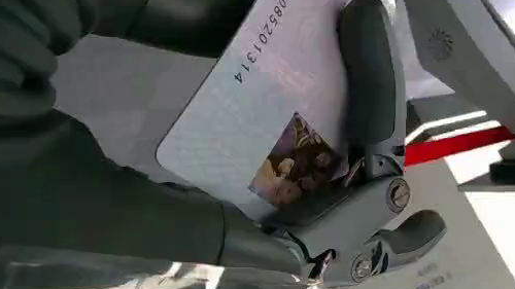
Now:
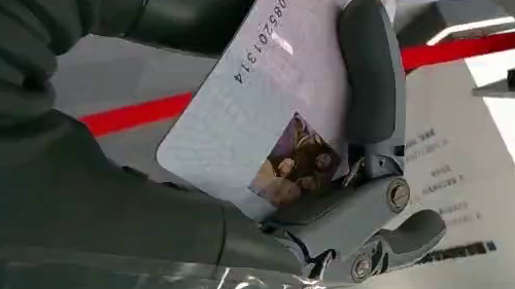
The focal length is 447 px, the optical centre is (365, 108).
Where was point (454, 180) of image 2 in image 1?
[442, 279]
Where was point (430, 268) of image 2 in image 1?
out of view
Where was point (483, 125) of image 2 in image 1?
[465, 219]
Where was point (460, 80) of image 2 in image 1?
[439, 174]
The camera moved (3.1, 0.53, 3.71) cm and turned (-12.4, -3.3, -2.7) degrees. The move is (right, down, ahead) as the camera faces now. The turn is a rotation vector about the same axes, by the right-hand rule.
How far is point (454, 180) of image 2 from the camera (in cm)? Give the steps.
In image 1: (442, 279)
Lens distortion: small
Without the rotation = (442, 279) rotated by (12.4, 3.3, 2.7) degrees = (458, 180)
Parallax in x = 458 - 454 = 4 px, too small to triangulate
Depth by eye ≈ 341.4 cm
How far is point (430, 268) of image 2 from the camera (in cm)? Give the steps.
In image 1: out of view, so can't triangulate
Depth by eye ≈ 381.7 cm
